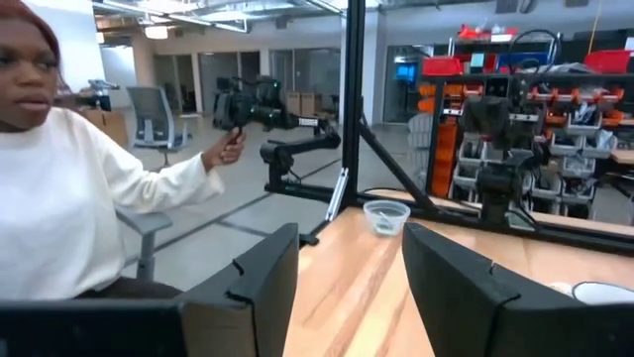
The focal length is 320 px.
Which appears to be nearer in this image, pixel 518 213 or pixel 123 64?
pixel 518 213

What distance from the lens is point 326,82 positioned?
5.17 m

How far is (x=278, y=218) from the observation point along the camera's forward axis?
9.141 feet

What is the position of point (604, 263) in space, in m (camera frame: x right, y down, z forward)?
(0.538, 0.157, 0.595)

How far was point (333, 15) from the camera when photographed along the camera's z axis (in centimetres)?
496.6

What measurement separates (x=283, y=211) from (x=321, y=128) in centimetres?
189.9

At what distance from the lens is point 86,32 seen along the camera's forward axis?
15.615ft

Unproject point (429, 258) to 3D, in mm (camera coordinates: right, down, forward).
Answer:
(29, 21, 85)

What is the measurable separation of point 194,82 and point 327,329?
5.38 meters

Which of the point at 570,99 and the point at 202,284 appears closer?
the point at 202,284

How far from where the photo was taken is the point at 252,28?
5.08 meters

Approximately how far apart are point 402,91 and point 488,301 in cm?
545.7

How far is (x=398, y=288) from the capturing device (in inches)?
20.71

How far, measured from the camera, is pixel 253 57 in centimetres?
512.5

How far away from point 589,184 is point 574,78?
621 millimetres

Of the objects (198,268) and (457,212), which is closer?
(457,212)

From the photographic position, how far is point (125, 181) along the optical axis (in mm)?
760
